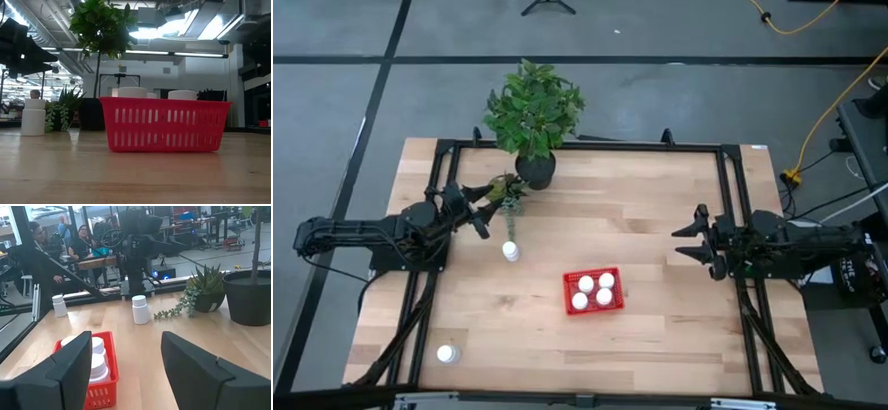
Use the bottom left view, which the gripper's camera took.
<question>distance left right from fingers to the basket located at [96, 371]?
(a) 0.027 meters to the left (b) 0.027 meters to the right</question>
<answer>a</answer>
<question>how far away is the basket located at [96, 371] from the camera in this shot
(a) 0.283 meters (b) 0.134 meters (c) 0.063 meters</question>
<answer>a</answer>
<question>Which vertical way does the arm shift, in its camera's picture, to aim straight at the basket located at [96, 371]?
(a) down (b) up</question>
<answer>a</answer>
